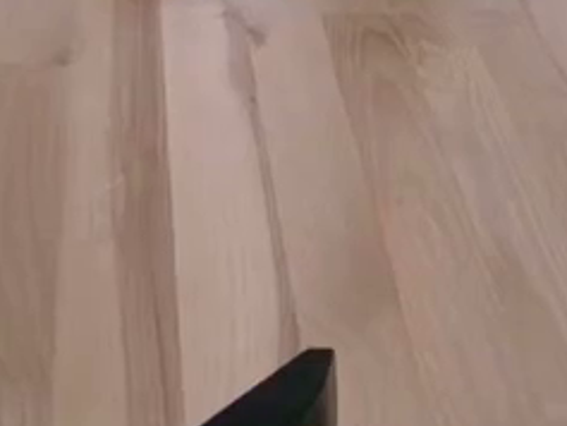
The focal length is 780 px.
Input: Compute the depth of the spot at <300, 130> in camera coordinates. Use metres. Format: JSON
Output: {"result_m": 0.402}
Input: What's the distance to the spot at <171, 10> from the camera position (metres)? Format: JSON
Output: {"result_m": 0.462}
Input: As seen in the photo, which lies farther from the camera: the spot at <324, 51> or the spot at <216, 199>? Format: JSON
Output: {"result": "spot at <324, 51>"}
Input: What's the camera depth reading for the spot at <338, 211> (metres)? Format: JSON
Output: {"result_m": 0.365}
Input: Say how far the spot at <300, 130> is from the spot at <190, 120>. Use metres. Format: JSON
Output: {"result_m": 0.055}
